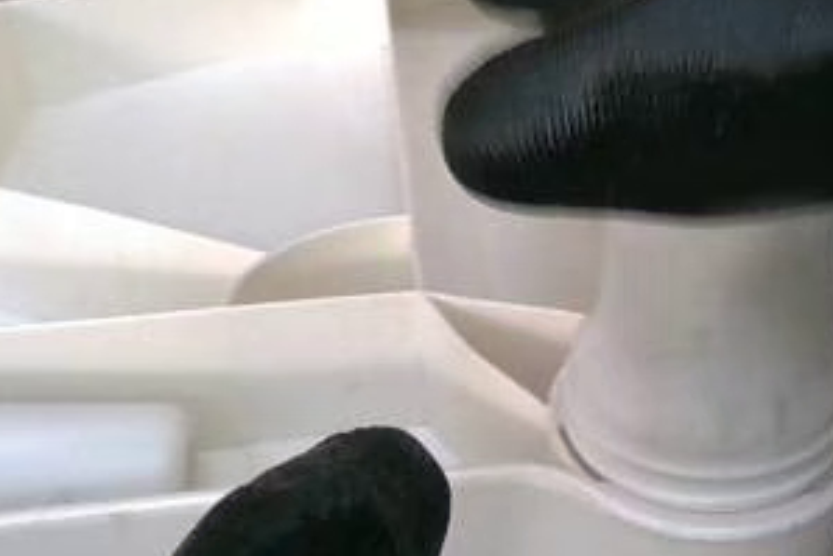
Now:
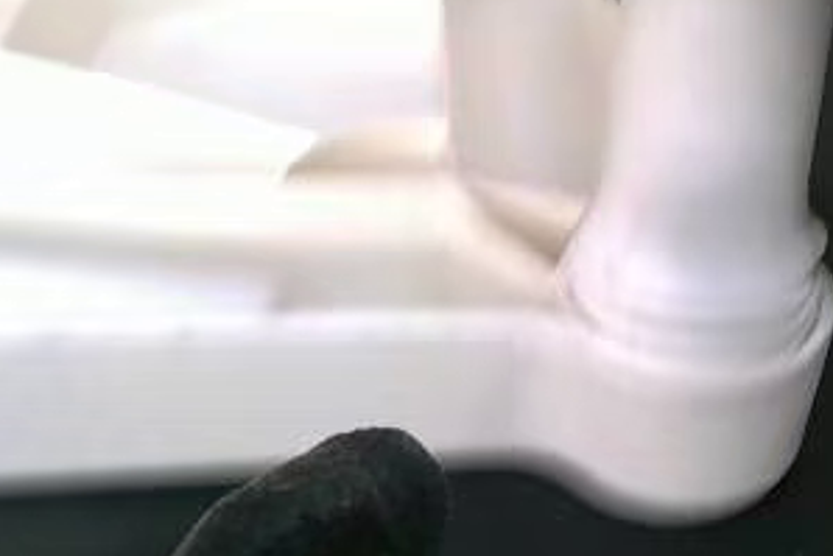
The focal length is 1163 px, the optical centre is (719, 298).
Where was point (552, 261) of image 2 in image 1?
[541, 390]
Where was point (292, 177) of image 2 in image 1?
[241, 302]
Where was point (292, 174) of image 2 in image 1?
[240, 299]
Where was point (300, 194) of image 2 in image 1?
[251, 324]
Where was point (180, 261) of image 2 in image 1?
[119, 419]
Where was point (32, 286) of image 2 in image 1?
out of view
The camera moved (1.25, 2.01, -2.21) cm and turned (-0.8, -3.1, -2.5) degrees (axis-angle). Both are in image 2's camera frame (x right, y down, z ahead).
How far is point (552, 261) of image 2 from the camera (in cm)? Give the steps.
In image 1: (541, 390)
Lens distortion: small
Corrected for the turn = (541, 390) rotated by (0.8, 3.1, 2.5) degrees = (602, 367)
Disparity in y = 367 - 261 = 106 px
Pixels from centre = 367 - 298 = 69 px
Depth = (focal length * move down - pixels from centre * move ahead) / disparity = (1163 * 2.01 - 69 * (-2.21)) / 106 = (2337.63 - (-152.49)) / 106 = 2490.12 / 106 = 23.5 cm
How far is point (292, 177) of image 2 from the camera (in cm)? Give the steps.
In image 1: (241, 302)
Lens distortion: small
Corrected for the turn = (241, 302) rotated by (0.8, 3.1, 2.5) degrees = (314, 267)
Disparity in y = 267 - 177 = 90 px
Pixels from centre = 267 - 298 = -31 px
Depth = (focal length * move down - pixels from centre * move ahead) / disparity = (1163 * 2.01 - (-31) * (-2.21)) / 90 = (2337.63 - 68.51) / 90 = 2269.12 / 90 = 25.2 cm
